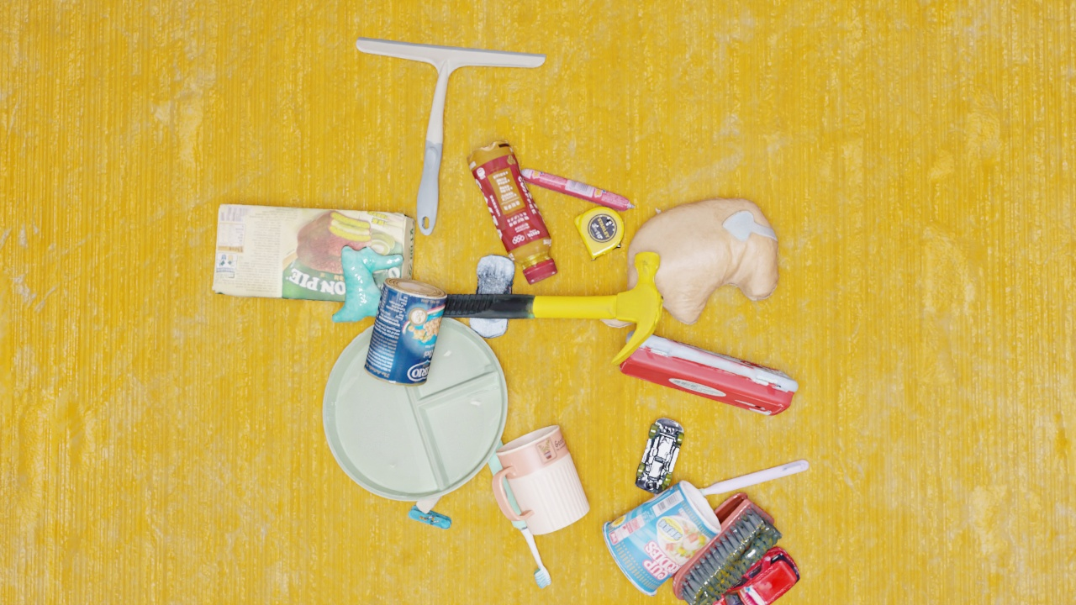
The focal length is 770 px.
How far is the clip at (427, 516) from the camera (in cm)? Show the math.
Edges: (409, 511), (451, 524)
True span: about 5.5 cm
Span in the image = sqrt((451 - 409)^2 + (524 - 511)^2) = 44 px
Depth = focal length * true span / span in the image = 770 * 5.5 / 44 = 96.2 cm
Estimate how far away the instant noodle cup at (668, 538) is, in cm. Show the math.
Edges: (618, 566), (710, 506)
True span: about 12.7 cm
Span in the image = sqrt((710 - 618)^2 + (566 - 506)^2) = 110 px
Depth = focal length * true span / span in the image = 770 * 12.7 / 110 = 88.9 cm
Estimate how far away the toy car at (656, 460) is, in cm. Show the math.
Edges: (671, 419), (648, 491)
True span: about 9.1 cm
Span in the image = sqrt((671 - 648)^2 + (491 - 419)^2) = 76 px
Depth = focal length * true span / span in the image = 770 * 9.1 / 76 = 92.2 cm
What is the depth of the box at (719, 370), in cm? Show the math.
Edges: (630, 355), (791, 401)
True span: about 19.7 cm
Span in the image = sqrt((791 - 630)^2 + (401 - 355)^2) = 167 px
Depth = focal length * true span / span in the image = 770 * 19.7 / 167 = 90.8 cm
